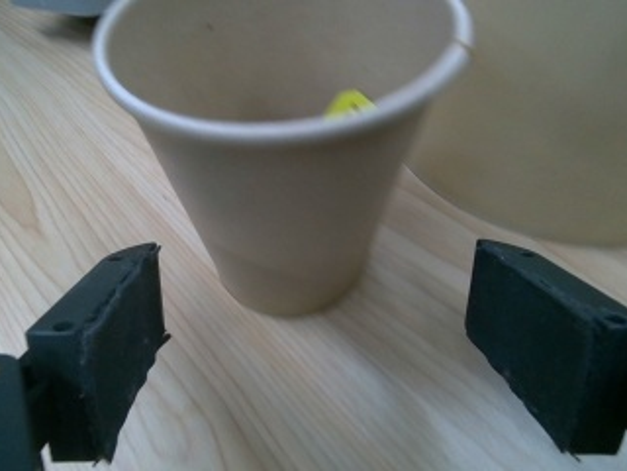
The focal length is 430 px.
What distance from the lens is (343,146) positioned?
0.074 metres

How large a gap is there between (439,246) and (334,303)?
4.4 centimetres

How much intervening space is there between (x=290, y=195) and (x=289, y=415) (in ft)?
0.223

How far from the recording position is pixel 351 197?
0.090 metres

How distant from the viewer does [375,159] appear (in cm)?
8.3

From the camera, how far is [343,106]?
128mm

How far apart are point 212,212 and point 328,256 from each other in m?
0.032

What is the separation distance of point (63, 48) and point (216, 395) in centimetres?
22.3

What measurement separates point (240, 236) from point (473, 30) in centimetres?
8.6

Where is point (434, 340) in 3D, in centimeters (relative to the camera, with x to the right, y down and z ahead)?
(3.6, 3.2, 13.3)

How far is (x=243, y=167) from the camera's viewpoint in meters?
0.076

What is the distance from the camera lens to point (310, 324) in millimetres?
135

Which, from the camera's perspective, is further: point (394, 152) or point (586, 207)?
point (586, 207)

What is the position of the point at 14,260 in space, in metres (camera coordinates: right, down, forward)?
(-0.109, 0.009, 0.147)

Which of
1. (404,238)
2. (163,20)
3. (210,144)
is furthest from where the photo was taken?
(404,238)

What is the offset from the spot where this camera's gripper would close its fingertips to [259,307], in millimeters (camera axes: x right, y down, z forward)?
(-17, 16, 20)

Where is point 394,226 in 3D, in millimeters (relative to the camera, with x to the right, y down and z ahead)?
(29, -3, 158)

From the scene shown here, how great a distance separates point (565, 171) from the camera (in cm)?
13.2

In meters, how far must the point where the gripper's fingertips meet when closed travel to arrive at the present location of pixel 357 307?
0.034

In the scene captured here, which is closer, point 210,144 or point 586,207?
point 210,144

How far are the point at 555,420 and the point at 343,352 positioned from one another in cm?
6.3

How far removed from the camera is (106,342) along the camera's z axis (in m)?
0.061

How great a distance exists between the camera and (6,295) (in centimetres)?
13.8

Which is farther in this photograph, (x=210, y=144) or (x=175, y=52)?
(x=175, y=52)

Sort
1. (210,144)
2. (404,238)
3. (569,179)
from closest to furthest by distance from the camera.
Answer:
1. (210,144)
2. (569,179)
3. (404,238)

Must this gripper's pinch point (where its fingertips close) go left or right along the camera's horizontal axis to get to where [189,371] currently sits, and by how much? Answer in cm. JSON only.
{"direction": "left", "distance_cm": 3.7}

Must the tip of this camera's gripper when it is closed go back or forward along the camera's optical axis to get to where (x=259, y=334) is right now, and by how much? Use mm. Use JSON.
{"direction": "forward", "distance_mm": 20}
